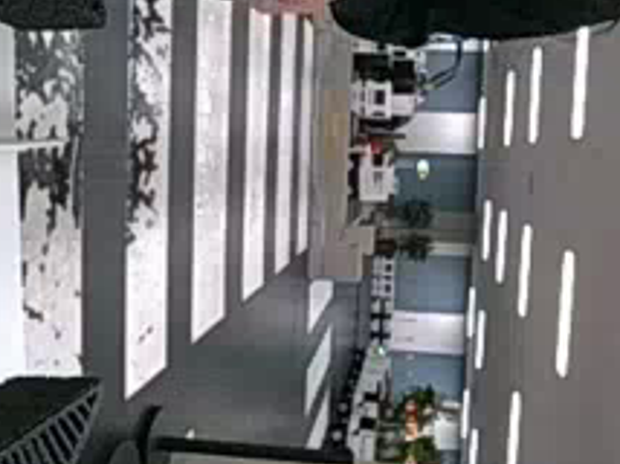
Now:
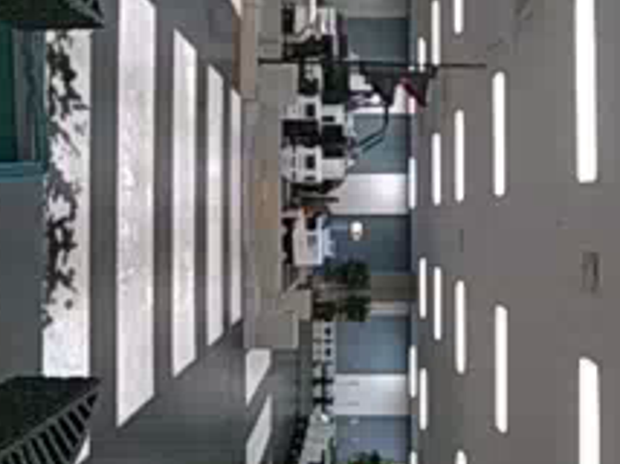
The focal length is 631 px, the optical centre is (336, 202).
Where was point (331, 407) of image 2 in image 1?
[388, 341]
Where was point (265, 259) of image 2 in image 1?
[331, 193]
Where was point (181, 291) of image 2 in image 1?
[251, 219]
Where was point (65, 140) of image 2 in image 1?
[147, 62]
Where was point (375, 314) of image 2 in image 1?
[435, 254]
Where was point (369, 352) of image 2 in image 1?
[428, 291]
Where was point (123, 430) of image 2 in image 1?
[195, 347]
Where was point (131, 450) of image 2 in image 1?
[202, 367]
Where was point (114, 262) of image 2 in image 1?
[191, 187]
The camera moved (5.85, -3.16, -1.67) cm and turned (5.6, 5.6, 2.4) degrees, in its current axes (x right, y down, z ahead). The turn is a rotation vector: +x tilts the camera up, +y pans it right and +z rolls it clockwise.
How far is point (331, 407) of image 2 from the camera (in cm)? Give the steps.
In image 1: (388, 341)
Lens distortion: small
With the camera's turn undone = (388, 341) rotated by (-5.6, -5.6, -2.4) degrees = (334, 406)
Shift in x = 334 − 331 = 3 px, too small to triangulate
Depth ≈ 1420.3 cm
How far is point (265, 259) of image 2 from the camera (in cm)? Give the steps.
In image 1: (331, 193)
Lens distortion: small
With the camera's turn undone = (331, 193) rotated by (-5.6, -5.6, -2.4) degrees = (270, 256)
Shift in x = 270 − 265 = 5 px, too small to triangulate
Depth ≈ 677.7 cm
